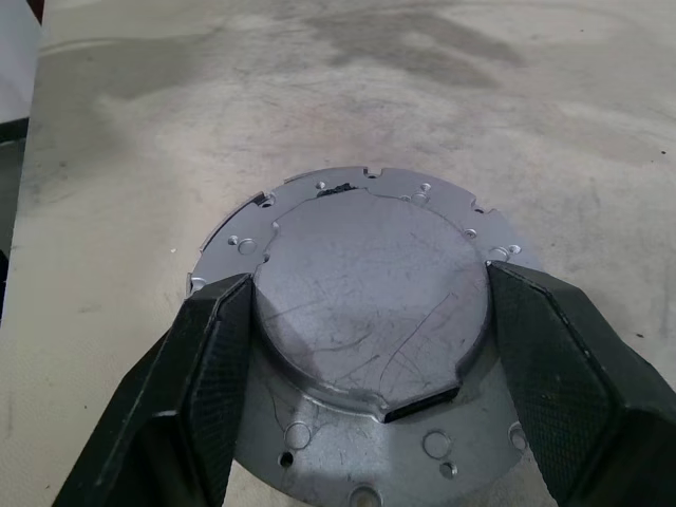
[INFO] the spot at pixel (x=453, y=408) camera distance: 84 millimetres
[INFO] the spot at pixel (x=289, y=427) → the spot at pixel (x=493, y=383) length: 43 millimetres
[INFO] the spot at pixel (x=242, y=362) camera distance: 85 millimetres
